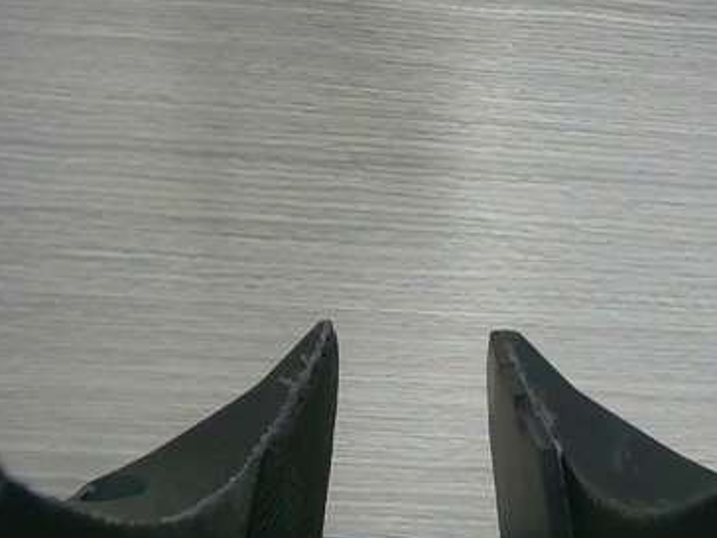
- I'm trying to figure out if the point at (209, 454) or the point at (428, 286) is closer to the camera. Which?
- The closer one is the point at (209, 454).
- Where along the depth axis is the point at (392, 194), counting from the camera?
- I'd say 29.9 centimetres.
- Is the point at (489, 290) nearer than 20 centimetres to the camera or not?
- No
- Judging from the image, how far is the point at (296, 162) from the point at (111, 428)?
- Close to 13.4 centimetres.
- Is the point at (278, 460) more distant from the camera than 3.5 centimetres?
- Yes
- Find the distance between the point at (278, 460) and the point at (209, 454).
- It's about 0.8 centimetres.
